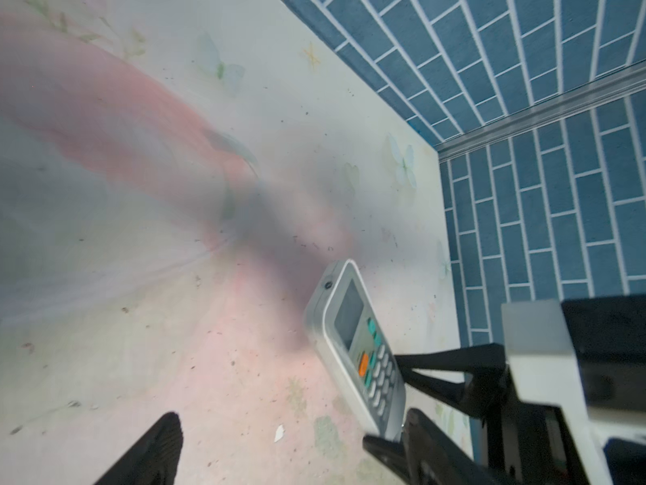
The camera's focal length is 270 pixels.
distance camera to the surface at (x=447, y=205) (cm): 75.3
measured distance the surface at (x=340, y=64) to the surface at (x=357, y=45) (cm): 6.2
the surface at (x=340, y=64) distance from viewpoint (cm): 39.4
the surface at (x=598, y=68) z-depth (cm): 55.3
